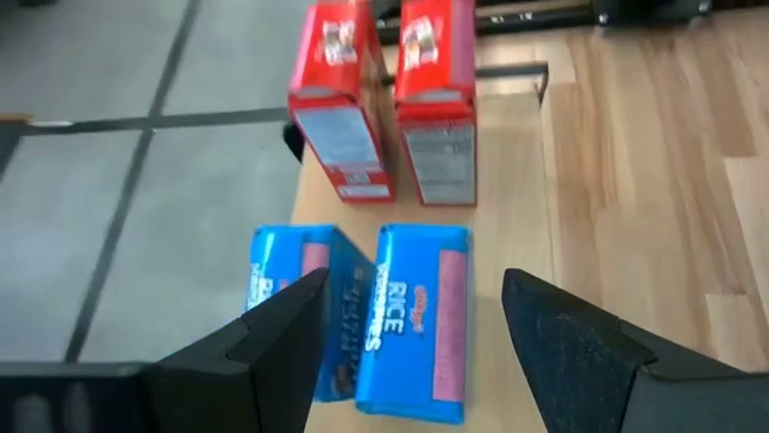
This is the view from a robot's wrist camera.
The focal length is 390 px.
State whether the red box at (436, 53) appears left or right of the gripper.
right

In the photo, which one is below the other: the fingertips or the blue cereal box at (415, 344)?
the blue cereal box at (415, 344)

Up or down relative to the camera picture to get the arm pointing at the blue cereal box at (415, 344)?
down

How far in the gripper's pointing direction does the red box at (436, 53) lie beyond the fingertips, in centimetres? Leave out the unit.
11

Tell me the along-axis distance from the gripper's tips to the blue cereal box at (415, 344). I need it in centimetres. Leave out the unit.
2

